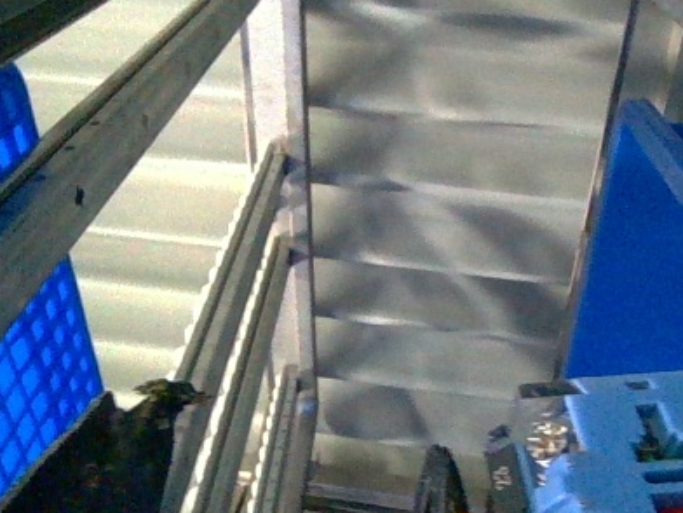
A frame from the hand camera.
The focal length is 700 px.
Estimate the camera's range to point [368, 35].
105.2 centimeters.

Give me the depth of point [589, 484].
8.4 centimeters.

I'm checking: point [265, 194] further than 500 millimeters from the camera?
Yes.

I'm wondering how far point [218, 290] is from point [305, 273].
44.5 centimeters.

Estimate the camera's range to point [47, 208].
36.1 centimeters.

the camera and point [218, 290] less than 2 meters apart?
Yes.

